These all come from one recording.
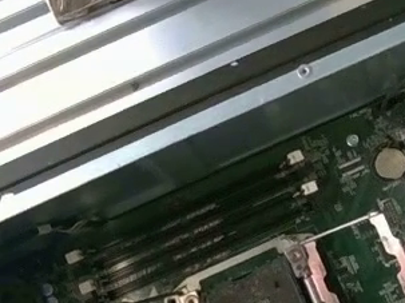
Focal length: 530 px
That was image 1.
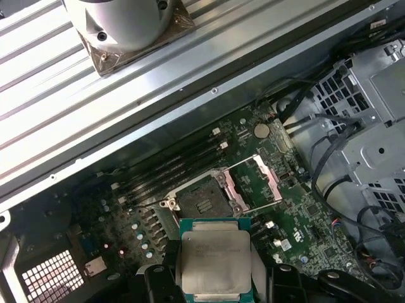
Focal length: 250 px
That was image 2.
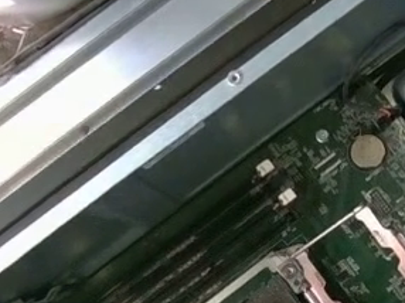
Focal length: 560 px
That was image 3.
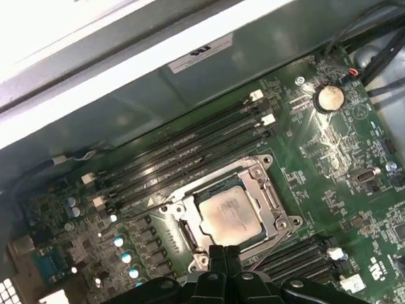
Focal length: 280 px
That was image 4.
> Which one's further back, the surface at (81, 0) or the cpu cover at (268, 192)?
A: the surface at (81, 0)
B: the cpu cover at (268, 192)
A
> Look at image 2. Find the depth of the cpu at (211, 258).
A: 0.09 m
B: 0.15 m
B
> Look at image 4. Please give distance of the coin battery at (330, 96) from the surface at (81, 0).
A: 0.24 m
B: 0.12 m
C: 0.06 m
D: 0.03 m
A
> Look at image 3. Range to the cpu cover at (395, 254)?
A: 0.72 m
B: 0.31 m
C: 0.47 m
B
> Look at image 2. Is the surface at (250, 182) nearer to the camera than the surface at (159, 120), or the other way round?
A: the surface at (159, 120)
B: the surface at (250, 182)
A
